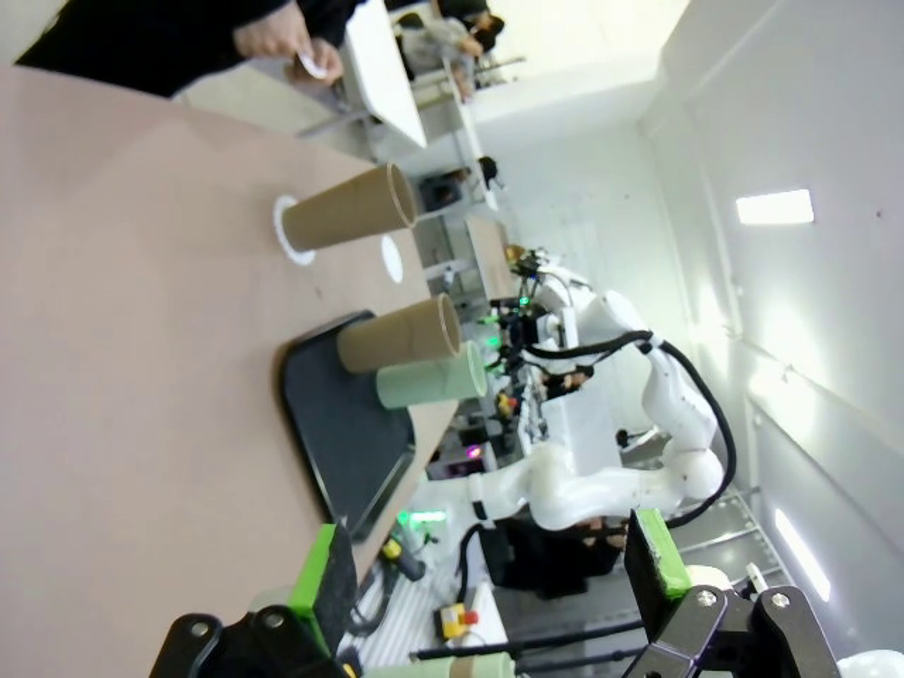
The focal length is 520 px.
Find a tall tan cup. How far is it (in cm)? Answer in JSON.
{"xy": [375, 204], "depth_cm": 59.0}
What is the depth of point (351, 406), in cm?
70.4
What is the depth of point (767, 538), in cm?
352.0
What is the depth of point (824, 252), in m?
2.21
